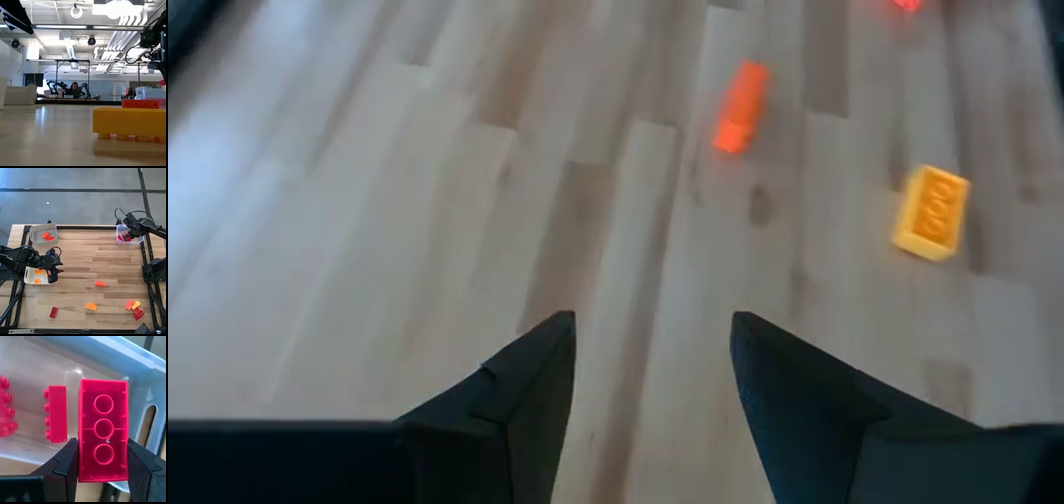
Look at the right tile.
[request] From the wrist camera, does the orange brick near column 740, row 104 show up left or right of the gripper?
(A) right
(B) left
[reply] A
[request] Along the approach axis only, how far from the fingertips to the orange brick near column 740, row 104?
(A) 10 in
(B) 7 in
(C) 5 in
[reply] A
